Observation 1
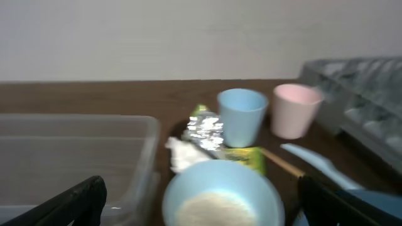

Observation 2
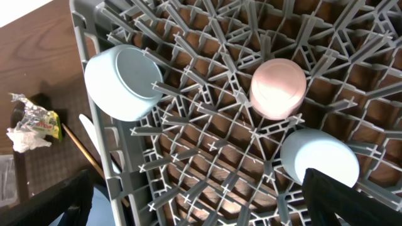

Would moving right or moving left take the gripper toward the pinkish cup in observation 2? right
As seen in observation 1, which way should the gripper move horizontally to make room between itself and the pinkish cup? left
